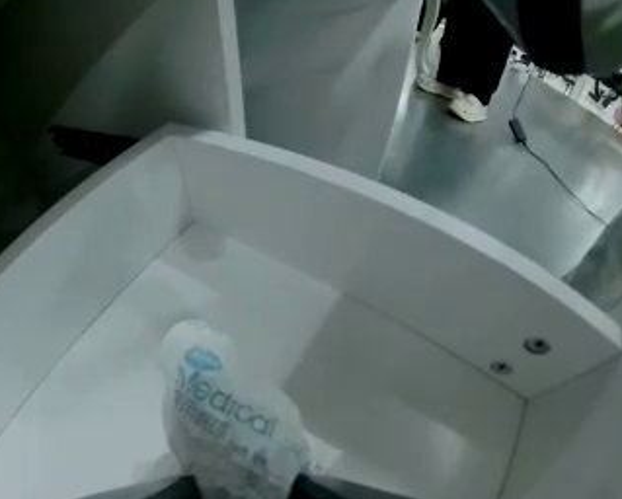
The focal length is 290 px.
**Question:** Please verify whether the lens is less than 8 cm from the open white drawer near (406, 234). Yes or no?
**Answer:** No

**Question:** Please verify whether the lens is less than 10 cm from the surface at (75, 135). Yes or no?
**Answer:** No

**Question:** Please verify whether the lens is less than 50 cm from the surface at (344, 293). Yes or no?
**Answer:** Yes

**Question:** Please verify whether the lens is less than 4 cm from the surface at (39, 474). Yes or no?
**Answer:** No

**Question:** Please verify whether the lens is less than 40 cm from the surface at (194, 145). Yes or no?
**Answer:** Yes

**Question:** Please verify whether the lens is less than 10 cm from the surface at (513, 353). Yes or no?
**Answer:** No

